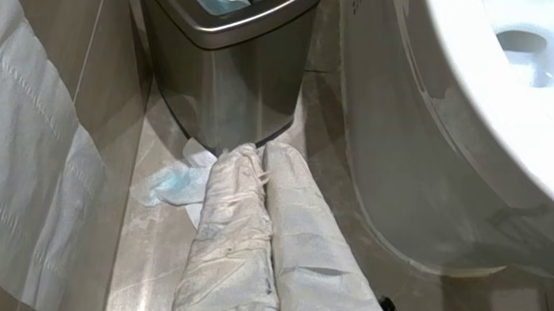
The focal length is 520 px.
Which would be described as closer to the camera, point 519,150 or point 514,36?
point 519,150

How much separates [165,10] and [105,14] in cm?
8.1

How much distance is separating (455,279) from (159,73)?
524 millimetres

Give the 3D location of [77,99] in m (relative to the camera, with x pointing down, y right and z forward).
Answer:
(-0.060, -0.215, 0.530)

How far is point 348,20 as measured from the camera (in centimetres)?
90.4

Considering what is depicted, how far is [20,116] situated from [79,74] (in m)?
0.352

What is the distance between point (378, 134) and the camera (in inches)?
28.60

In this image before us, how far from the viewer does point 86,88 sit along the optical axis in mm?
556

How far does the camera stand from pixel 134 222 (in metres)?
0.757

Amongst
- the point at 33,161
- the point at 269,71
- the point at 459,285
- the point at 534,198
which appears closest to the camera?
the point at 33,161

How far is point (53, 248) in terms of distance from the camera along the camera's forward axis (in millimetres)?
267

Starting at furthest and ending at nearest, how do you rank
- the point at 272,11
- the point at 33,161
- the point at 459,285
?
the point at 459,285, the point at 272,11, the point at 33,161

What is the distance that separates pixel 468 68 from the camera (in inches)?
15.72

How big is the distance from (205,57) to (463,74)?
29.7cm

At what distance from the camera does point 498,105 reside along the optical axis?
385mm

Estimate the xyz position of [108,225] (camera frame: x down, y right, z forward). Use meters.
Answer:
(0.098, -0.236, 0.683)

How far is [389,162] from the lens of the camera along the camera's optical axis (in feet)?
2.318

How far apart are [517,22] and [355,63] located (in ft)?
0.806

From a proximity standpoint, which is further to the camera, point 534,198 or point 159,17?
point 159,17

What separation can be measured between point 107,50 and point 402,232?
18.53 inches

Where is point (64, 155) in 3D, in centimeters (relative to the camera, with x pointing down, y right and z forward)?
(0.0, -11.3, 25.9)

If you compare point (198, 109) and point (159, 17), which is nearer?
point (159, 17)

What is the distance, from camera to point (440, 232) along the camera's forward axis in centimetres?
68.9
